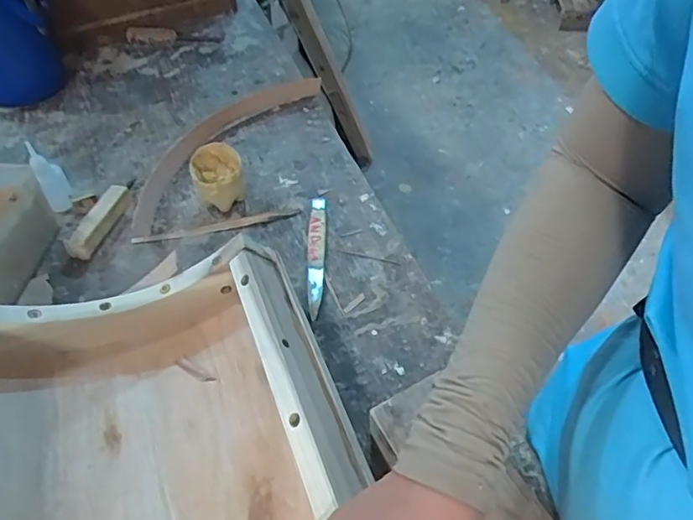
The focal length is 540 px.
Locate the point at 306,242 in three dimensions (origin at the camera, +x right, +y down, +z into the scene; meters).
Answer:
(-0.043, -0.018, 0.579)

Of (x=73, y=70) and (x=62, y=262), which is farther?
(x=73, y=70)

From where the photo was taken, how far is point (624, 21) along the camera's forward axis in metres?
0.270

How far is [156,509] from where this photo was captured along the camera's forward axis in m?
0.394

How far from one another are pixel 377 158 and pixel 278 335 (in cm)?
159.7

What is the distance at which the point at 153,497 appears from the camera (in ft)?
1.314

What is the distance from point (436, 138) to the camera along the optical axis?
207.4 cm

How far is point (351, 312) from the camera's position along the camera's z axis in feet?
1.711

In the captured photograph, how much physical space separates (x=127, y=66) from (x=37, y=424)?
60.2cm

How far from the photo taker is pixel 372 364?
0.483 meters

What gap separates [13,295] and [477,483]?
0.478 m

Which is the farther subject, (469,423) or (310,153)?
(310,153)

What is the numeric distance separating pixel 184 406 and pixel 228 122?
0.406 m

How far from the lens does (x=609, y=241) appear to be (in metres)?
0.320

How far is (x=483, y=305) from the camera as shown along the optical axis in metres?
0.325

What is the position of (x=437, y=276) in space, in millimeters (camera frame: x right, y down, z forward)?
(271, 49, 1608)

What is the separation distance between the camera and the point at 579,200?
0.319 m

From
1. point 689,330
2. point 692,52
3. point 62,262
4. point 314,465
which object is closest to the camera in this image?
point 692,52

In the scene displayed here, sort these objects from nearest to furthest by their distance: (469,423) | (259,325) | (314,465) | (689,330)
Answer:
(689,330), (469,423), (314,465), (259,325)

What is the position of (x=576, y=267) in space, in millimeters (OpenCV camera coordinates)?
(136, 5, 318)

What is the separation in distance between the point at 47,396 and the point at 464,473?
0.348 m

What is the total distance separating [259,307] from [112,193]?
0.281m
